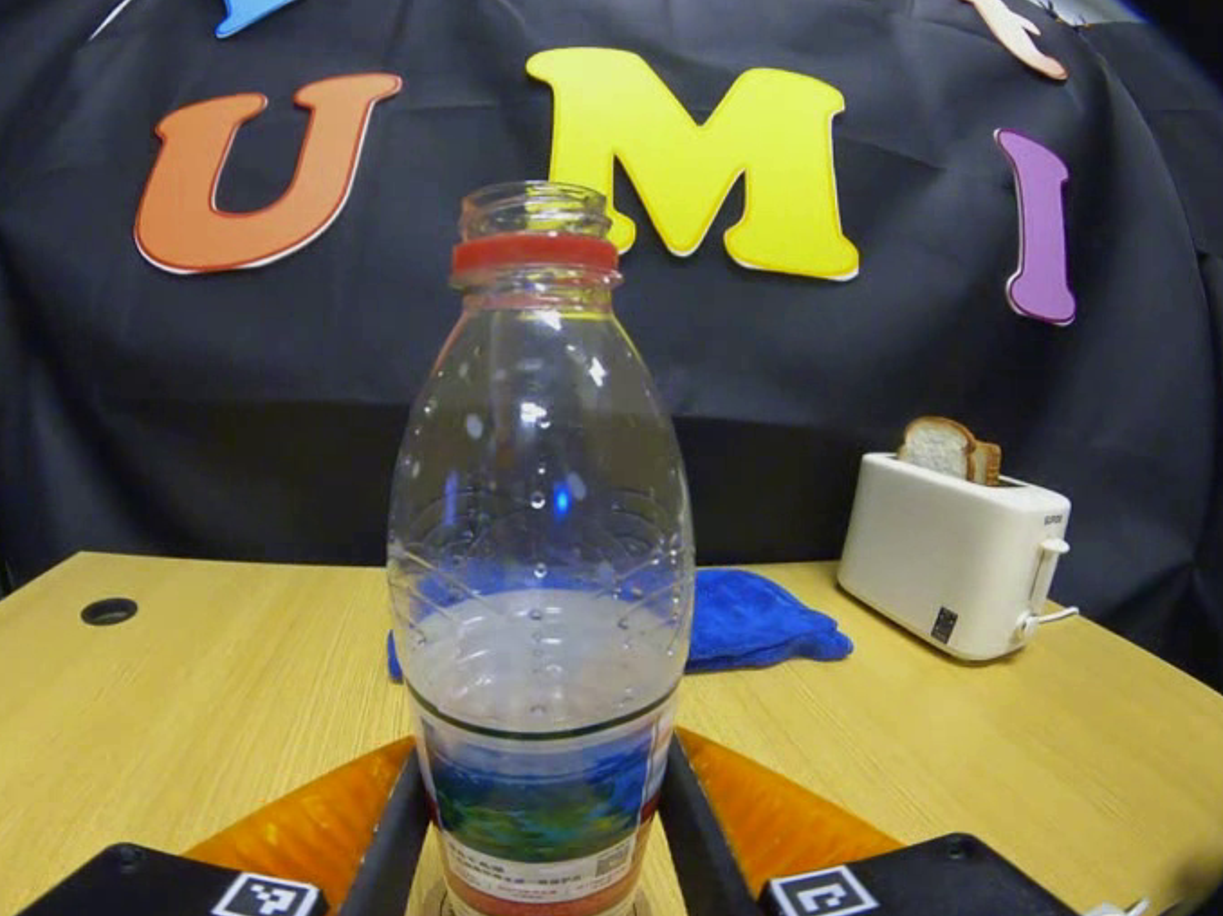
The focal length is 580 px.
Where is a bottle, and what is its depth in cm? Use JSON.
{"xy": [542, 556], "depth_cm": 8.6}
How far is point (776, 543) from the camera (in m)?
0.540
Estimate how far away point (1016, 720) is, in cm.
26.3
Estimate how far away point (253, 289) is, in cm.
44.2
